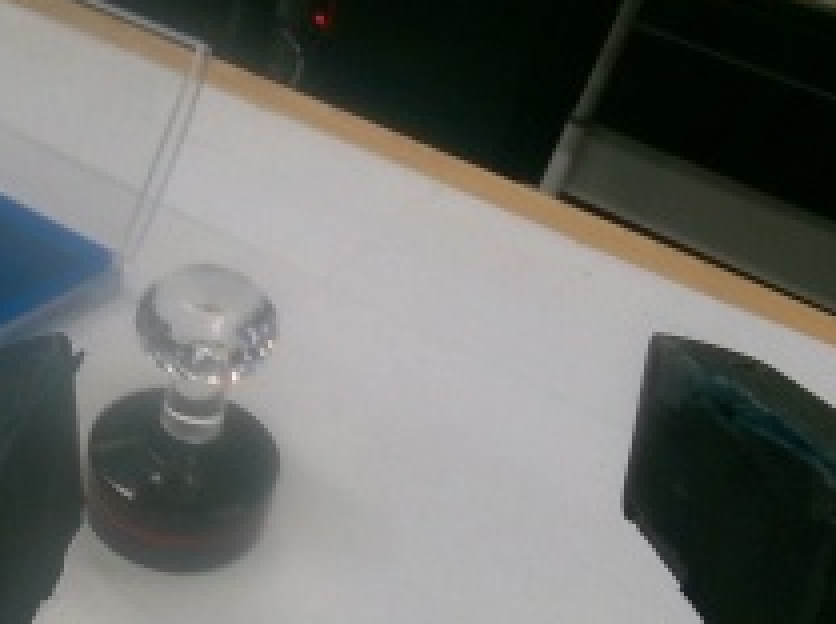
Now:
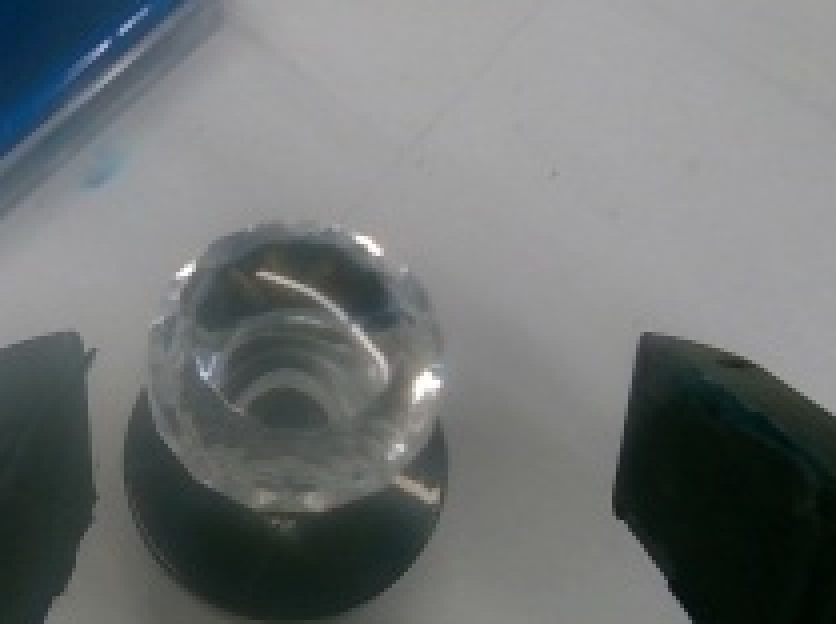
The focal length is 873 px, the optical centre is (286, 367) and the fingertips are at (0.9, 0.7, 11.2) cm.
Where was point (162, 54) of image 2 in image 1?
[86, 300]
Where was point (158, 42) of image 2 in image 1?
[82, 292]
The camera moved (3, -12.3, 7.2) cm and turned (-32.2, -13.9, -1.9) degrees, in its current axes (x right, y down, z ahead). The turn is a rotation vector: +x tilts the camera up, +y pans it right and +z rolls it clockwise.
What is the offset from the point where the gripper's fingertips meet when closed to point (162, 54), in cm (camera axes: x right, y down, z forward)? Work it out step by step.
Match in image 1: (86, 300)
Lens distortion: small
Without the rotation = (86, 300) rotated by (32.2, 13.9, 1.9) degrees = (298, -277)
Disparity in y = -277 − 54 = -331 px
Pixels from centre = -277 − 367 = -644 px
Depth = (focal length × move down − pixels from centre × move ahead) ÷ disparity = (873 × (-12.3) − (-644) × 7.2) ÷ (-331) = (-10737.9 − (-4636.8)) ÷ (-331) = -6101.1 ÷ (-331) = 18.4 cm
Right of the camera = (x − centre x) × depth ÷ focal length = (162 − 286) × 18.4 ÷ 873 = -2.6 cm
Down from the camera = (y − centre y) × depth ÷ focal length = (54 − 367) × 18.4 ÷ 873 = -6.6 cm
Offset = (right, down, depth) − fingertips = (-2.6, -6.6, 18.4) − (0.9, 0.7, 11.2) = (-3.5, -7.3, 7.2) cm
Would the fingertips close on that exact spot? no
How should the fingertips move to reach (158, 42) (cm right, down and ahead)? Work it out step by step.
Match in image 1: (82, 292)
Lens distortion: small
Without the rotation = (82, 292) rotated by (32.2, 13.9, 1.9) degrees = (293, -289)
Disparity in y = -289 − 42 = -331 px
Pixels from centre = -289 − 367 = -656 px
Depth = (focal length × move down − pixels from centre × move ahead) ÷ disparity = (873 × (-12.3) − (-656) × 7.2) ÷ (-331) = (-10737.9 − (-4723.2)) ÷ (-331) = -6014.7 ÷ (-331) = 18.2 cm
Right of the camera = (x − centre x) × depth ÷ focal length = (158 − 286) × 18.2 ÷ 873 = -2.7 cm
Down from the camera = (y − centre y) × depth ÷ focal length = (42 − 367) × 18.2 ÷ 873 = -6.8 cm
Offset = (right, down, depth) − fingertips = (-2.7, -6.8, 18.2) − (0.9, 0.7, 11.2) = (-3.6, -7.5, 7.0) cm
Would the fingertips close on that exact spot? no
